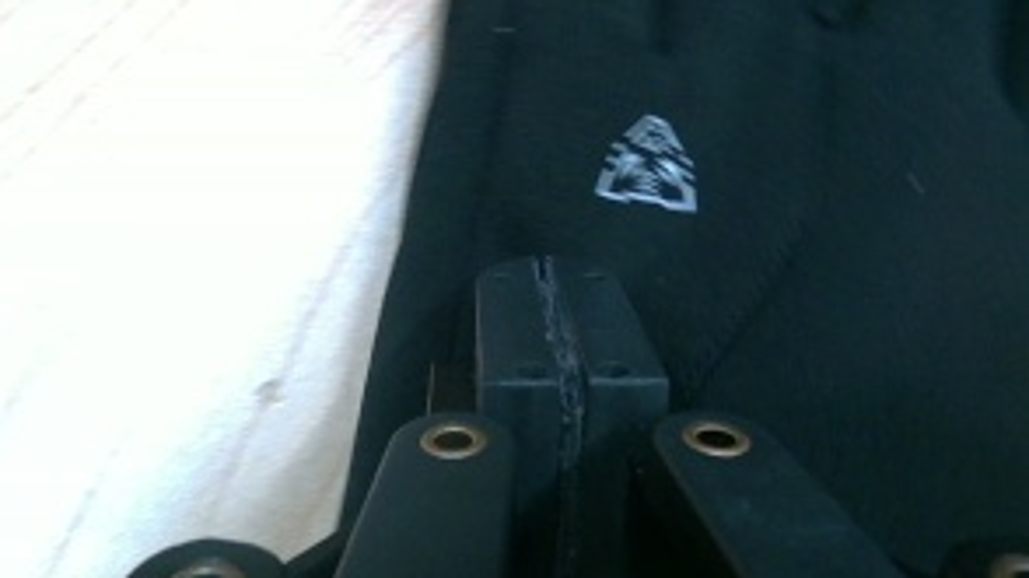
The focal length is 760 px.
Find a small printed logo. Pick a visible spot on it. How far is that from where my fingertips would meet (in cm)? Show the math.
Where the fingertips would meet: pixel (554, 346), depth ~ 11.2 cm
Small printed logo: pixel (652, 166), depth ~ 12.3 cm
Forward = object depth - fingertip depth = 12.3 - 11.2 = 1.1 cm
Right of the fingertips ~ 1.7 cm
Down from the fingertips ~ -2.9 cm
Straight-line distance = sqrt(forward**2 + right**2 + down**2) = sqrt(1.1**2 + 1.7**2 + (-2.9)**2) = 3.5 cm
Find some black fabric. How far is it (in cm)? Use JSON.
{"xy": [796, 138], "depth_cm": 13.4}
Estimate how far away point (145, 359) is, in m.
0.113
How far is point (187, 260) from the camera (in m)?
0.120
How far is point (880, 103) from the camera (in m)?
0.140
